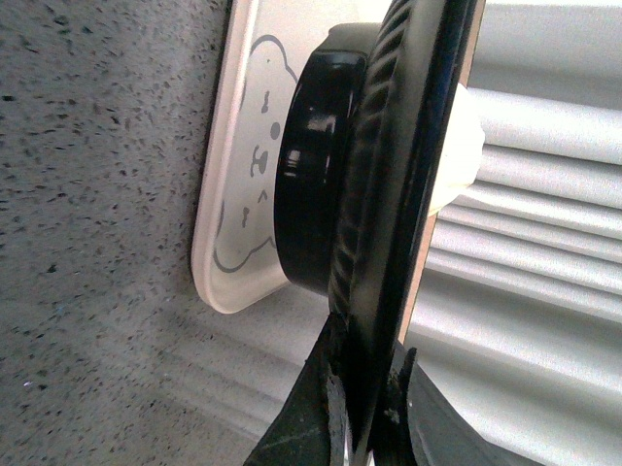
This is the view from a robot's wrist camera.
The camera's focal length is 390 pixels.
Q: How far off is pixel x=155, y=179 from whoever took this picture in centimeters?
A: 13.3 cm
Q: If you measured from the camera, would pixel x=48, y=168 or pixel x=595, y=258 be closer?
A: pixel x=48, y=168
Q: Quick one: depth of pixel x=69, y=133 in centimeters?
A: 9.9 cm
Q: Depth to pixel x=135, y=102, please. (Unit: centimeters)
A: 11.7 cm
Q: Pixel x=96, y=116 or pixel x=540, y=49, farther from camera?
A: pixel x=540, y=49
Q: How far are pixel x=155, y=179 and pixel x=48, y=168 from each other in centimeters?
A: 3.9 cm
